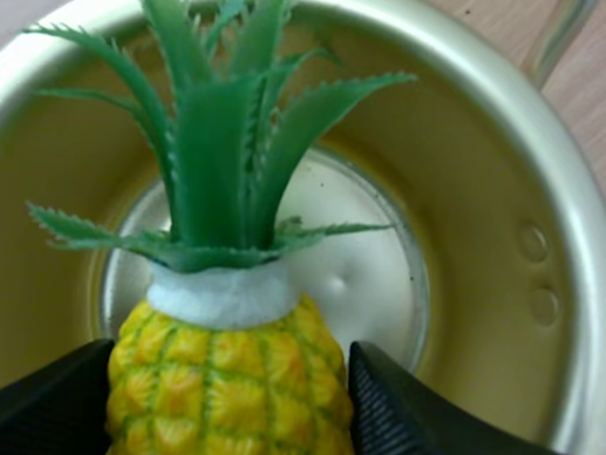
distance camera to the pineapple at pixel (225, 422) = 82 mm
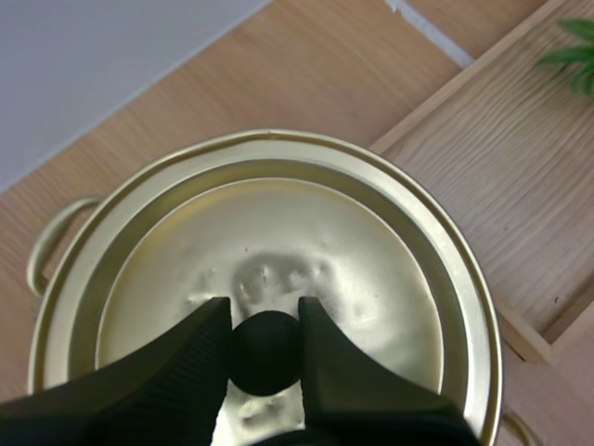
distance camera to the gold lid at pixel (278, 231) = 149 mm
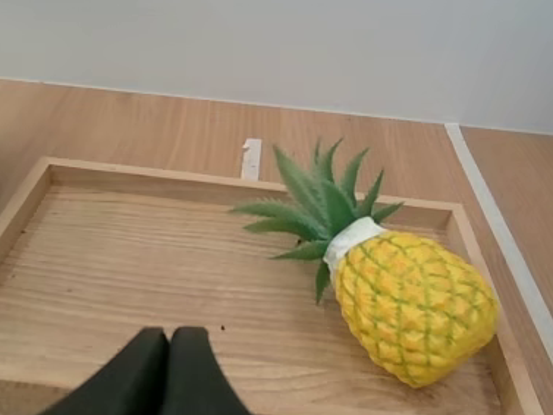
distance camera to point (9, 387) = 220 mm
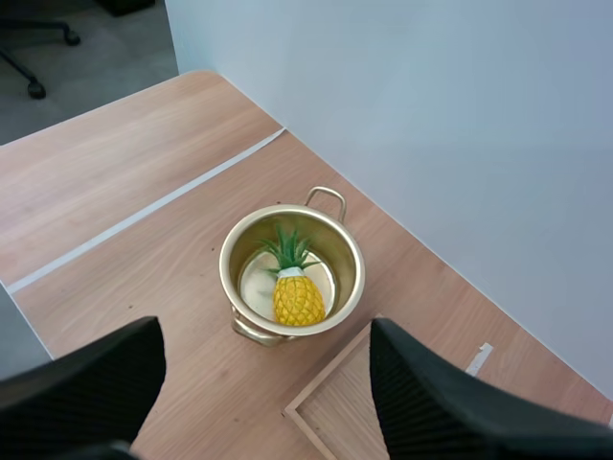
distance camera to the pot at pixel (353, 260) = 441 mm
